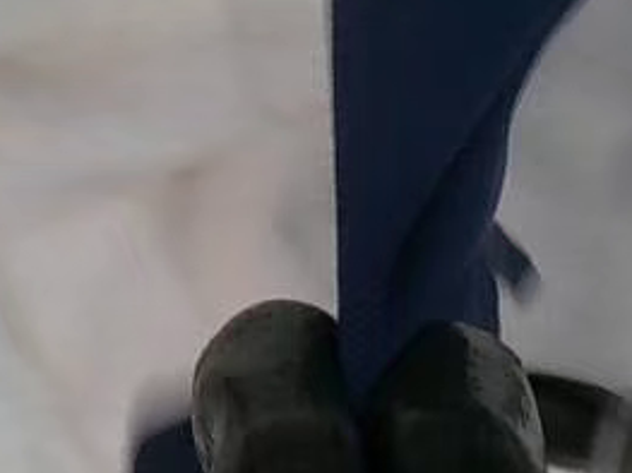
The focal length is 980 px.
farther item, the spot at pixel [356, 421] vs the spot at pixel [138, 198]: the spot at pixel [138, 198]
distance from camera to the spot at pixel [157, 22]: 859 mm
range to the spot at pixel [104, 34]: 862 mm
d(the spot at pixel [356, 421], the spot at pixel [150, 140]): 789 mm
